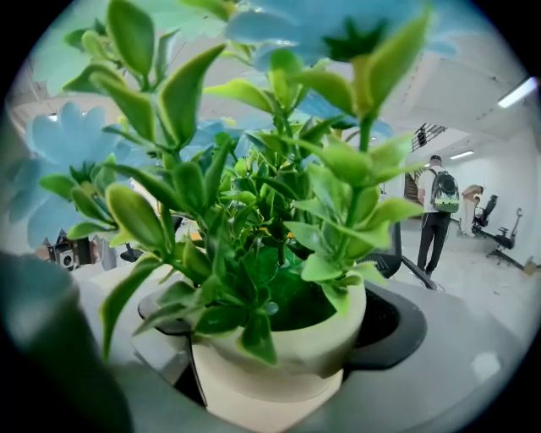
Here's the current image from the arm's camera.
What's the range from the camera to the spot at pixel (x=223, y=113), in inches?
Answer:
94.9 in.
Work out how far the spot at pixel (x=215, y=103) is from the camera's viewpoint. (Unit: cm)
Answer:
199.4 cm.
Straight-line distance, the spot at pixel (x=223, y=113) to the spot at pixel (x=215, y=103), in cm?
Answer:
42.4 cm.
